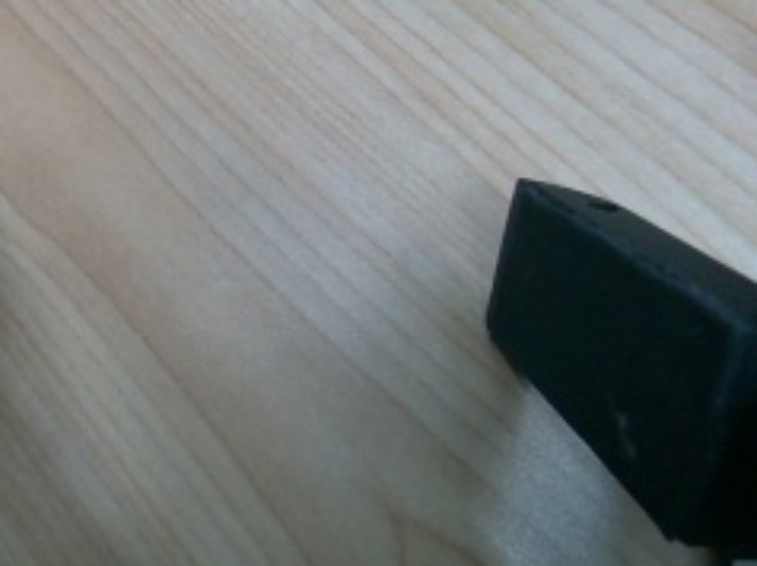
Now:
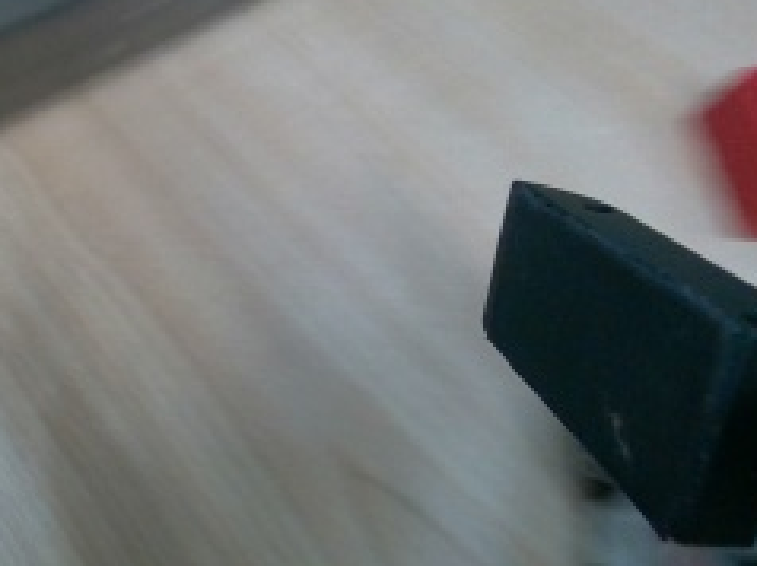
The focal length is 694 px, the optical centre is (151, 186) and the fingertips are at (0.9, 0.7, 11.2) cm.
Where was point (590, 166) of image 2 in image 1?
[679, 97]
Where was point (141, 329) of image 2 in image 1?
[102, 329]
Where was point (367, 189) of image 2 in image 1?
[392, 137]
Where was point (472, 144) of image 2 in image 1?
[524, 76]
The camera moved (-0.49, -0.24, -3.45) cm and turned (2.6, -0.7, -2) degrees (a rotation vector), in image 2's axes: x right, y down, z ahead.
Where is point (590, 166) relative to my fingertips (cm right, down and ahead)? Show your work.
Match in image 1: (679, 97)
Lens distortion: small
Without the rotation = (679, 97) rotated by (-2.6, 0.7, 2) degrees = (693, 147)
Disparity in x = 693 - 590 = 103 px
Pixels from centre = 693 - 151 = 542 px
Depth = (focal length · move right - pixels from centre · move ahead) / disparity = (694 · (-0.49) - 542 · (-3.45)) / 103 = (-340.06 - (-1869.9)) / 103 = 1529.84 / 103 = 14.9 cm
Right of the camera = (x - centre x) · depth / focal length = (590 - 151) · 14.9 / 694 = 9.4 cm
Down from the camera = (y - centre y) · depth / focal length = (166 - 186) · 14.9 / 694 = -0.4 cm
From the fingertips = (right, down, depth) - fingertips = (9.4, -0.4, 14.9) - (0.9, 0.7, 11.2) = (8.5, -1.1, 3.7) cm
Between the fingers? no
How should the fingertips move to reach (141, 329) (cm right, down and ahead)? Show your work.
Match in image 1: (102, 329)
Lens distortion: small
Without the rotation = (102, 329) rotated by (-2.6, 0.7, 2) degrees = (104, 360)
Disparity in x = 104 - 141 = -37 px
Pixels from centre = 104 - 151 = -47 px
Depth = (focal length · move right - pixels from centre · move ahead) / disparity = (694 · (-0.49) - (-47) · (-3.45)) / (-37) = (-340.06 - 162.15) / (-37) = -502.21 / (-37) = 13.6 cm
Right of the camera = (x - centre x) · depth / focal length = (141 - 151) · 13.6 / 694 = -0.2 cm
Down from the camera = (y - centre y) · depth / focal length = (329 - 186) · 13.6 / 694 = 2.8 cm
From the fingertips = (right, down, depth) - fingertips = (-0.2, 2.8, 13.6) - (0.9, 0.7, 11.2) = (-1.1, 2.1, 2.4) cm
Between the fingers? no
